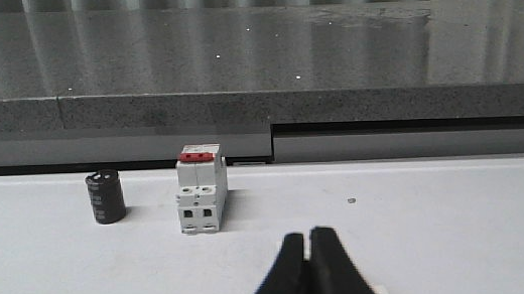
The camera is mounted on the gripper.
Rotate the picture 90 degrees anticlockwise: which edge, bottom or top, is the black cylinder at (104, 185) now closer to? Bottom.
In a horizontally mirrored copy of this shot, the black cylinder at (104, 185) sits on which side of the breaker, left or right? Right.
